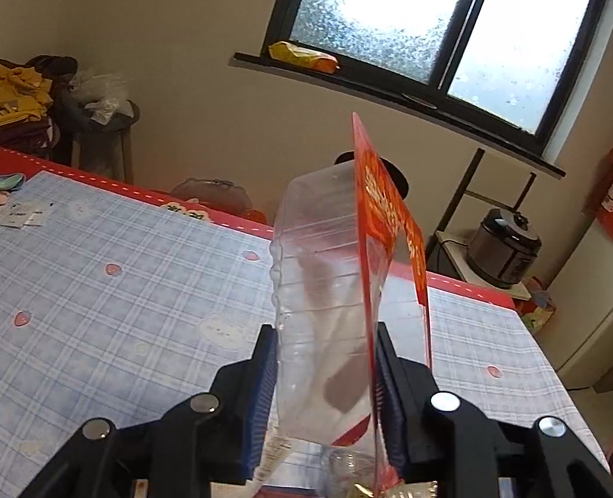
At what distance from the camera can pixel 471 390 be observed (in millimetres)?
474

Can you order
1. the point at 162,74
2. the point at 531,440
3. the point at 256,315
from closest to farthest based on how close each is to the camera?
the point at 531,440
the point at 256,315
the point at 162,74

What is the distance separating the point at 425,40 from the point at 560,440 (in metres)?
1.533

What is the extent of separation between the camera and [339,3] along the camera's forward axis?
1.136 m

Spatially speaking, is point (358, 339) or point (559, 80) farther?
point (559, 80)

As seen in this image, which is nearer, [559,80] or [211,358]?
[211,358]

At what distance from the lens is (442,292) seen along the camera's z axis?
659 mm

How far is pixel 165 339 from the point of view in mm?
418

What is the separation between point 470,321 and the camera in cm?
60.9

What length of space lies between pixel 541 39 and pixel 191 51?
4.967ft

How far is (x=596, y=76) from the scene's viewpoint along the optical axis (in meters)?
1.135

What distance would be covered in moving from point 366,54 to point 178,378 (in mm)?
1327

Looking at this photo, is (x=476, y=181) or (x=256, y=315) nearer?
(x=256, y=315)

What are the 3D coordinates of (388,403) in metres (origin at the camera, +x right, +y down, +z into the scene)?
(0.020, 0.038, 0.083)

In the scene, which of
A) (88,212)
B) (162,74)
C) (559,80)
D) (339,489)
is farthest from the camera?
(559,80)

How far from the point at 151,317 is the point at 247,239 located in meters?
0.241

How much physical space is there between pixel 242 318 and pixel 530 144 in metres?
1.664

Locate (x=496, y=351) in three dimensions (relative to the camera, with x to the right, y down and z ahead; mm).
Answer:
(333, 182, 559)

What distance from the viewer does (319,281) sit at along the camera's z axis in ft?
0.393

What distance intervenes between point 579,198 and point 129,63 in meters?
2.185

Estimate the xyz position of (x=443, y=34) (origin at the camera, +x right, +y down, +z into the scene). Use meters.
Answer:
(0.549, -0.878, 1.218)

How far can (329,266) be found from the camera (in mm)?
120

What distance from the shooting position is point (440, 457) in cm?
6.3
